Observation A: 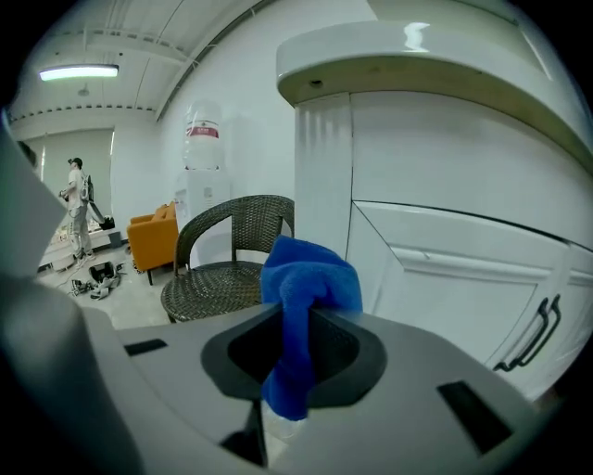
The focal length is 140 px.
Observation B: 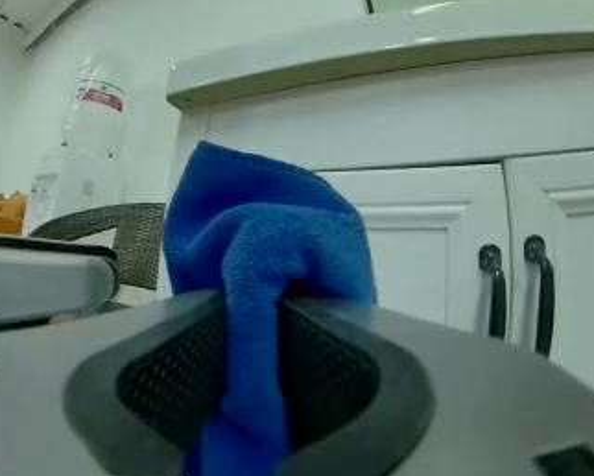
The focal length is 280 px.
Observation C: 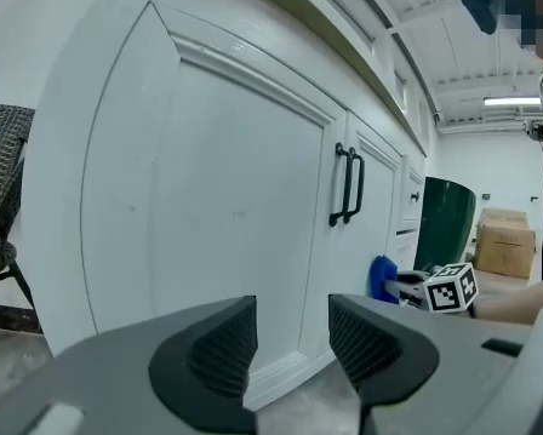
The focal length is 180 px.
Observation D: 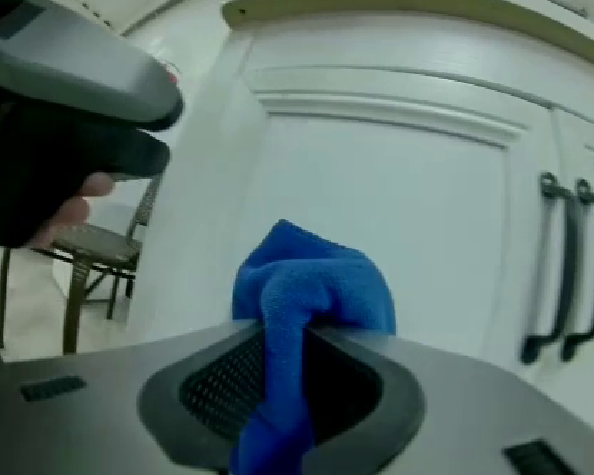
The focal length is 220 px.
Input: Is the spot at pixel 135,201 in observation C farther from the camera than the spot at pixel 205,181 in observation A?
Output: No.
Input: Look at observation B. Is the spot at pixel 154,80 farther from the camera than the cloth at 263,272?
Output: Yes.
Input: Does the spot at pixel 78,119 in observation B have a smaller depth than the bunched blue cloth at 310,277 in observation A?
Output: No.
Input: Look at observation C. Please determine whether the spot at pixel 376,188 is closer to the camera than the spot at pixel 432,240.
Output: Yes.
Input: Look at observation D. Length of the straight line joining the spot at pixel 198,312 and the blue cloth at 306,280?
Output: 11.6 cm.
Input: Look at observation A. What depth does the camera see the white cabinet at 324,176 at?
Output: 11.0 cm.
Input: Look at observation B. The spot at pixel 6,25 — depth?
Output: 158.9 cm.
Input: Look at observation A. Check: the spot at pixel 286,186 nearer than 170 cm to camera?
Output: Yes.
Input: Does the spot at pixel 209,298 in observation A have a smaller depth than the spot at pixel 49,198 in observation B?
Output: Yes.
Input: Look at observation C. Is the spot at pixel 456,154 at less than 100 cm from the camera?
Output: No.
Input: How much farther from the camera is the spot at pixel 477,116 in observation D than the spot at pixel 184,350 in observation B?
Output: 3.8 cm.
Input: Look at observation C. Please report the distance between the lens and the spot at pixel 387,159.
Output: 36.3 cm.
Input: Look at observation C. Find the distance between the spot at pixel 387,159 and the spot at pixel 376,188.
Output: 8.9 cm.
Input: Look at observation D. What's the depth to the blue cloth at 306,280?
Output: 10.3 cm.
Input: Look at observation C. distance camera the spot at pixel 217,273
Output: 17.4 cm.
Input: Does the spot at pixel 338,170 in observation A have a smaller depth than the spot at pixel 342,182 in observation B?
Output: Yes.
